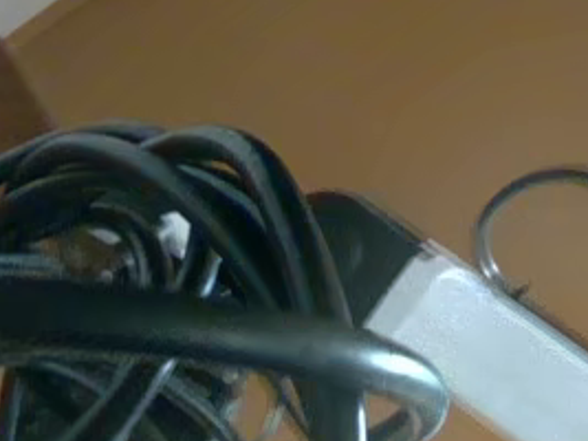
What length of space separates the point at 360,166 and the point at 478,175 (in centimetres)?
14.7

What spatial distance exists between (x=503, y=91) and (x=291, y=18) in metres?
0.277

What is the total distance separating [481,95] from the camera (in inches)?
33.52

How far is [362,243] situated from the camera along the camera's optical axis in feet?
1.111

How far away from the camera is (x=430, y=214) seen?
0.876 meters

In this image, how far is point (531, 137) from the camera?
2.755 ft

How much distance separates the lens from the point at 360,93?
0.886 meters

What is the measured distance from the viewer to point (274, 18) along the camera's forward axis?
0.907m

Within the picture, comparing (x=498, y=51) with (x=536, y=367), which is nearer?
(x=536, y=367)

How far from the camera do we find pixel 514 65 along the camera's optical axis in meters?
0.840

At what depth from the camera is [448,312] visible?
33.8 centimetres

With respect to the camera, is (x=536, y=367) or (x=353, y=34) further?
(x=353, y=34)

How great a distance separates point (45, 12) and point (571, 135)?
693 mm

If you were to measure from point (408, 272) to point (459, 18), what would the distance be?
0.598 metres

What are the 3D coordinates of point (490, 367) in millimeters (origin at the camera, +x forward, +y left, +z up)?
(337, -95, -71)

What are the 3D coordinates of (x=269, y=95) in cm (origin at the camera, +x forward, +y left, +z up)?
(91.3, 2.9, 15.7)

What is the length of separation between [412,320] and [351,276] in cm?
3.7

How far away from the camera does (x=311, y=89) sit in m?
0.900

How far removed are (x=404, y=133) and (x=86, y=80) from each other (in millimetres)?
424

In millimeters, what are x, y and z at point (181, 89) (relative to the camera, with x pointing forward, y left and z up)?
(940, 142, 168)
